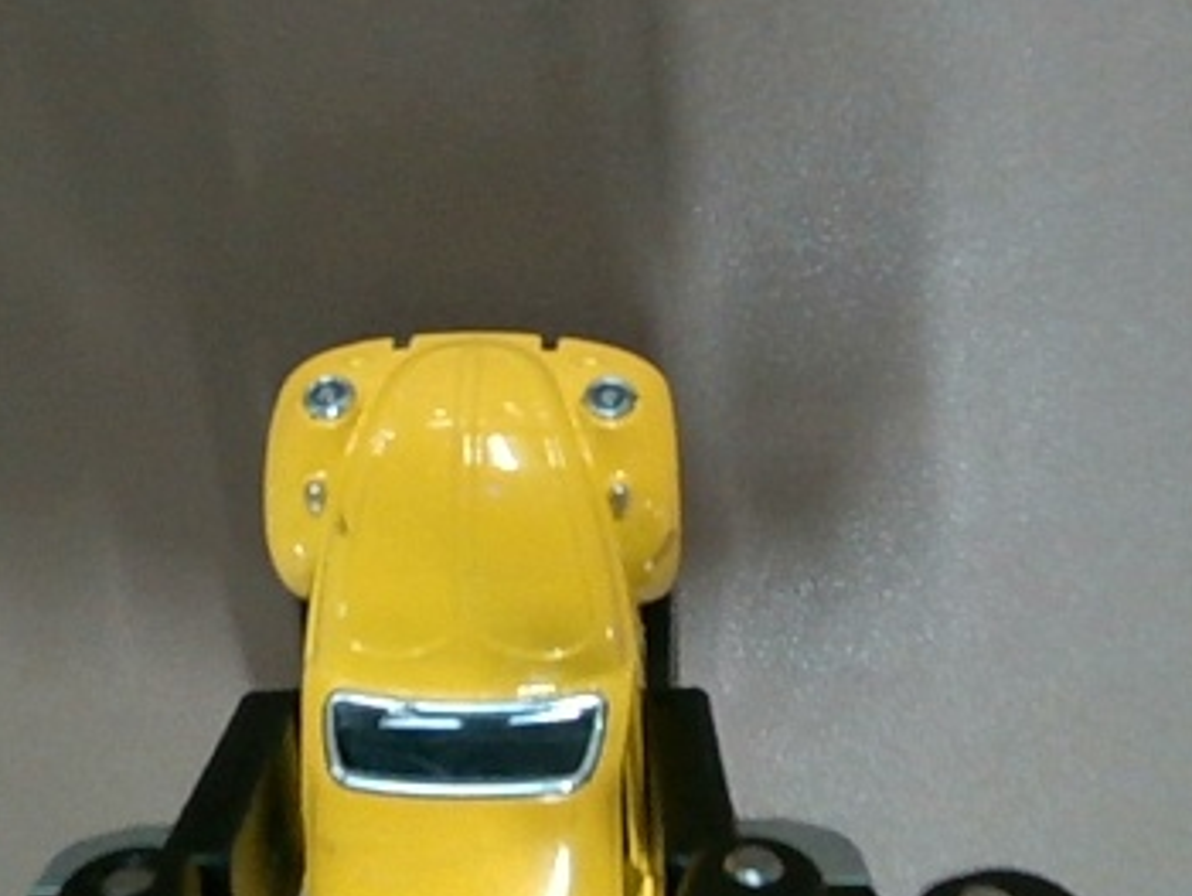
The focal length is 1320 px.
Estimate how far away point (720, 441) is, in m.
0.161
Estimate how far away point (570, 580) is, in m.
0.135
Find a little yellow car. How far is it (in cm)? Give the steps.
Location: (461, 727)
Opposite edges: (304, 708), (641, 708)
Apparent size = 641 - 304 = 337 px
Actual size ≈ 3.4 cm
Depth = focal length · actual size / apparent size = 1320 · 3.4 / 337 = 13.3 cm
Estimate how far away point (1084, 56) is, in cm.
15.0
